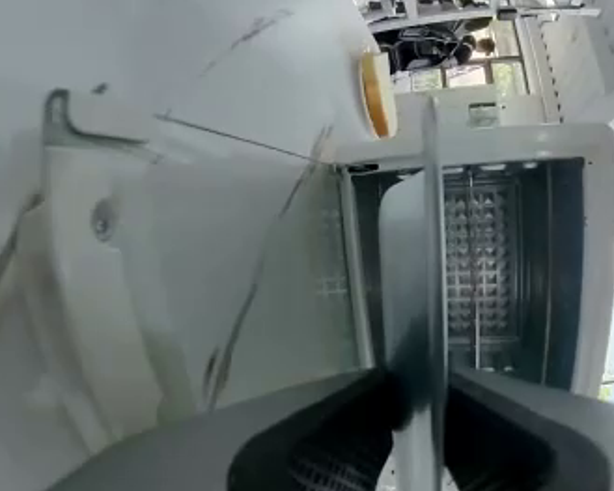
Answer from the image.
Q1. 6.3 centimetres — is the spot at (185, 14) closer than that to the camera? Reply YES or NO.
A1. NO

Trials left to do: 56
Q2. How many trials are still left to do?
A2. 56 trials

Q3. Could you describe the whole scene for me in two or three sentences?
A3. The view is tilted sideways and shows a gripper with dark pads in front of an open appliance that looks like a small oven, with a dimpled wall inside. A pale surface with dark, marble-like veins fills much of the left side. Windows and some dark shapes can be seen in the background at the top.

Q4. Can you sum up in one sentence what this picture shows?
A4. A gripper with dark finger pads is working in front of an open, oven-like appliance on a pale, dark-veined surface.

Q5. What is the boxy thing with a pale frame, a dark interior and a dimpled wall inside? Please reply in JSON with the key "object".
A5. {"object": "small oven"}

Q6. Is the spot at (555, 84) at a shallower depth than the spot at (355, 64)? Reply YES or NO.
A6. NO

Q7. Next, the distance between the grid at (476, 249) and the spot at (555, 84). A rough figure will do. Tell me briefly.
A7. The 3D distance between the grid at (476, 249) and the spot at (555, 84) comes to 485 centimetres.

